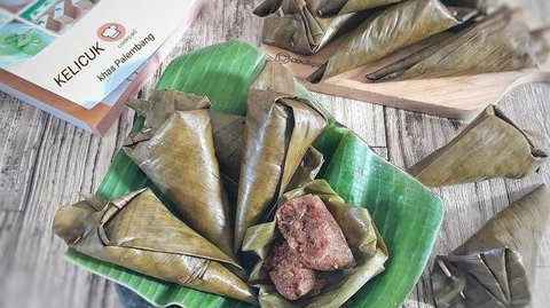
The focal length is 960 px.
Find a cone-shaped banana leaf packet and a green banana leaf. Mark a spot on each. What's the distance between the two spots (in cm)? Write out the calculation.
Cone-shaped banana leaf packet: pixel (148, 242), depth ≈ 60.0 cm
Green banana leaf: pixel (342, 172), depth ≈ 65.5 cm
Difference across the image ≈ 13.2 cm
Depth difference = 65.5 - 60.0 = 5.5 cm
Distance = √(difference across the image² + depth difference²) = √(13.2² + 5.5²) = 14.3 cm
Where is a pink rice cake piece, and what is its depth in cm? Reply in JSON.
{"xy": [314, 234], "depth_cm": 60.9}
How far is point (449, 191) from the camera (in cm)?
74.5
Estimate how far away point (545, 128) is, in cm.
77.2
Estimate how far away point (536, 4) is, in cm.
51.3
